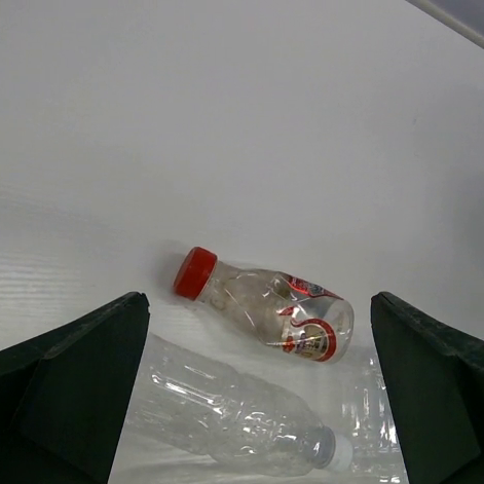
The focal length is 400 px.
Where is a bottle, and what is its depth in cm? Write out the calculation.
Location: (294, 315)
Opposite edges: (178, 273), (351, 337)
Apparent size = sqrt((351 - 178)^2 + (337 - 273)^2) = 184 px
Real size ≈ 14.6 cm
Distance from the camera = focal length * real size / apparent size = 400 * 14.6 / 184 = 31.7 cm
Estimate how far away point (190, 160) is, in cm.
34.8
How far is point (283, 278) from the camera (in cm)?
33.6
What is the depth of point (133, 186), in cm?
31.7
